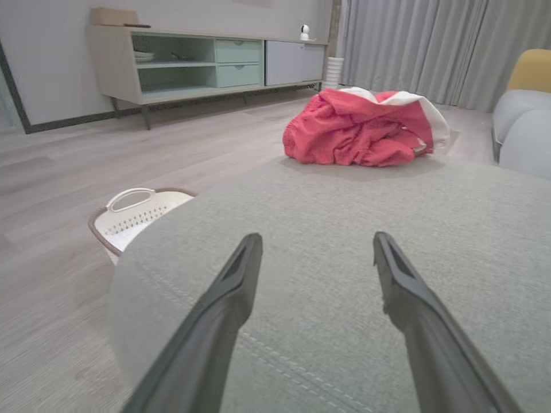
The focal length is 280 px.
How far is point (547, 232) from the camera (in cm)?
27.5
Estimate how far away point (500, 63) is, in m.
3.01
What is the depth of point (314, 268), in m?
0.23
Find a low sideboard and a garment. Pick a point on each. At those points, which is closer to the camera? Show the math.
Low sideboard: pixel (201, 63), depth: about 176.2 cm
Garment: pixel (359, 127), depth: about 39.8 cm
Compare the depths: 39.8 < 176.2
Closer to the camera: garment
